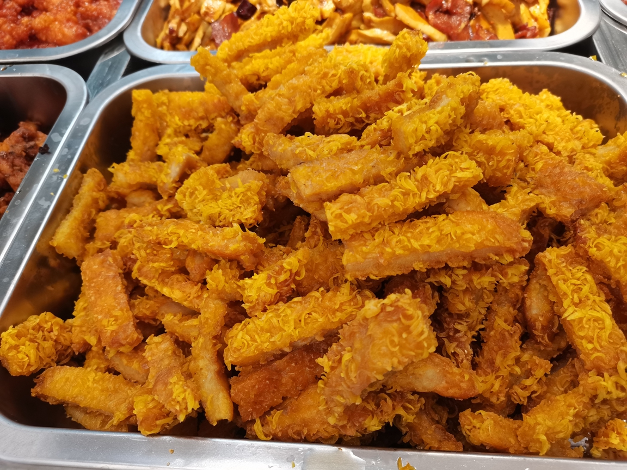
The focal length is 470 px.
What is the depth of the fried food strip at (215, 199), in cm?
28.1
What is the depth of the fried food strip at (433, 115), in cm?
29.2
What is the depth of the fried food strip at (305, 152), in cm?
25.8
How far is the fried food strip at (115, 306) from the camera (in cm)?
26.7
